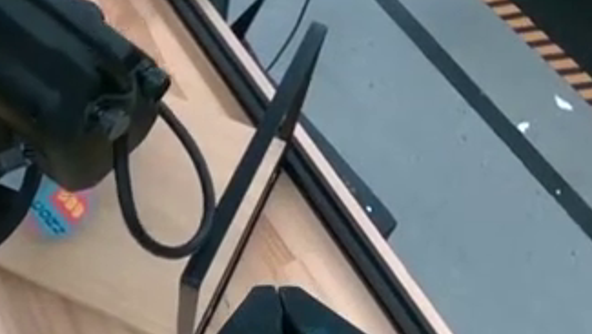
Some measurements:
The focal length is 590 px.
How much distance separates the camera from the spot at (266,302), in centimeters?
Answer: 9.6 cm
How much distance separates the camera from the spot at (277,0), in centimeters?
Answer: 196.6 cm
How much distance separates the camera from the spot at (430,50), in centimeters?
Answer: 193.1 cm
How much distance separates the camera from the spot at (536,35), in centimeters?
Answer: 204.0 cm
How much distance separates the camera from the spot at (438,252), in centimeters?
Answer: 153.9 cm
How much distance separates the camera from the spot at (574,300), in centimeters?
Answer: 153.3 cm
